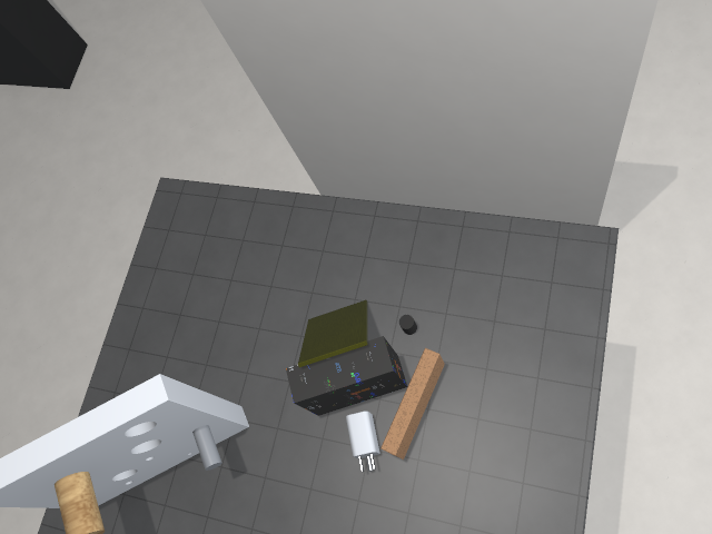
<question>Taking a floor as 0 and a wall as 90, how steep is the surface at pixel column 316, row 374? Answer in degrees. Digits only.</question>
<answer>0</answer>
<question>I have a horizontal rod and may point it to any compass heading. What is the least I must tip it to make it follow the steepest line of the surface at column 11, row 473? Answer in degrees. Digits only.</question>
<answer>1</answer>
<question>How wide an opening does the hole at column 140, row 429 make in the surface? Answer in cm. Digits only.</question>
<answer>3.0</answer>
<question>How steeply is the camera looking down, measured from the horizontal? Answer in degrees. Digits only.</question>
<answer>66</answer>
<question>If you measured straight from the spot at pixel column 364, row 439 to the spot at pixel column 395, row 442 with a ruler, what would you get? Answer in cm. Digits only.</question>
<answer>4.3</answer>
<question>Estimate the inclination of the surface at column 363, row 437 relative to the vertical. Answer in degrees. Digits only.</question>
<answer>88</answer>
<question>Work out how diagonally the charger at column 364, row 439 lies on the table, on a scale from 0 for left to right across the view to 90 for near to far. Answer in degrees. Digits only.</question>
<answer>79</answer>
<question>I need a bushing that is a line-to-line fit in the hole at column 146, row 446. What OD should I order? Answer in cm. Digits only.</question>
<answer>3.1</answer>
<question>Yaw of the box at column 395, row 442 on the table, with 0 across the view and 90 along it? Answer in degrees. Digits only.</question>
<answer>64</answer>
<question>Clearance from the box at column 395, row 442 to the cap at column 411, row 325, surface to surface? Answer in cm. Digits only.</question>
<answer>3.5</answer>
